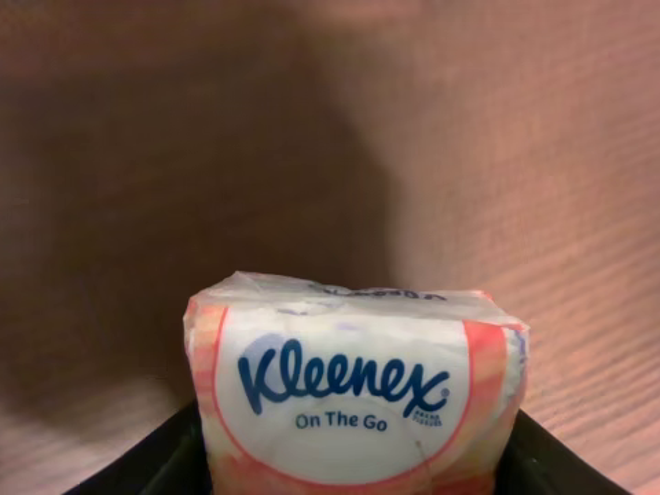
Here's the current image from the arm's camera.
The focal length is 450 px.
more remote of pixel (334, 32) and pixel (645, 349): pixel (645, 349)
more remote of pixel (297, 252) and pixel (479, 327): pixel (297, 252)
more remote of pixel (282, 464) and pixel (286, 39): pixel (286, 39)
viewer distance to pixel (88, 407) (cm): 10.7
true distance pixel (479, 327) to pixel (334, 32) (cm): 8.4
pixel (88, 407) ↔ pixel (286, 39) distance (cm): 10.1
pixel (645, 349)–pixel (282, 464) distance (cm): 13.3
